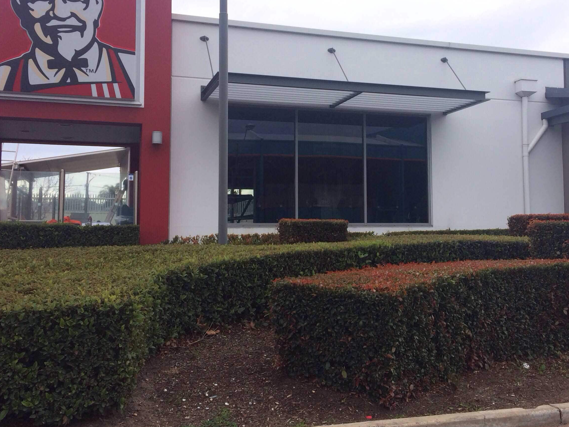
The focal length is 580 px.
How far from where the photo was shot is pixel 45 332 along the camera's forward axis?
4.09 m

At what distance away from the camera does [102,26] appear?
43.2ft

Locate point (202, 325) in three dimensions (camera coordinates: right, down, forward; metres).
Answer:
(-0.88, 1.21, 6.54)

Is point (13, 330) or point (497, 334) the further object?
point (497, 334)

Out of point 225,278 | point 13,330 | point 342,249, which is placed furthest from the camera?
point 342,249

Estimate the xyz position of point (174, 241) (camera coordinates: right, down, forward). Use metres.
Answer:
(-2.34, 0.60, 12.83)

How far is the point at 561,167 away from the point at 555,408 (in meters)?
13.6

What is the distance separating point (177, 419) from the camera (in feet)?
14.7

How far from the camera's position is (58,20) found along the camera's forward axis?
1288cm

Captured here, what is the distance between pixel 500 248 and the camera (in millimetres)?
8984

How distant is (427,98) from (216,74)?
519 cm

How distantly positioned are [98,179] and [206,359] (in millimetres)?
9648

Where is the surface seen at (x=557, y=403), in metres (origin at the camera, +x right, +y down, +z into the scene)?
(2.22, 1.54, 4.69)

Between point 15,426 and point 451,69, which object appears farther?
point 451,69

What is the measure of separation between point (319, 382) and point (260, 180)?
10210mm

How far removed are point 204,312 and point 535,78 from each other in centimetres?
1360

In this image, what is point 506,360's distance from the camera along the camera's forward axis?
5.75 metres

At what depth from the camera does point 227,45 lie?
35.4 ft

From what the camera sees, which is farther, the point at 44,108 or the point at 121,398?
the point at 44,108

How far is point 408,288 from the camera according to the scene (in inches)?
183

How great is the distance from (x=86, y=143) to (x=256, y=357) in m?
12.4

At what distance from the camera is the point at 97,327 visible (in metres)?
4.20

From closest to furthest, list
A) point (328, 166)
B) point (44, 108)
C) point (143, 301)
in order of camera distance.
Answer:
point (143, 301) → point (44, 108) → point (328, 166)
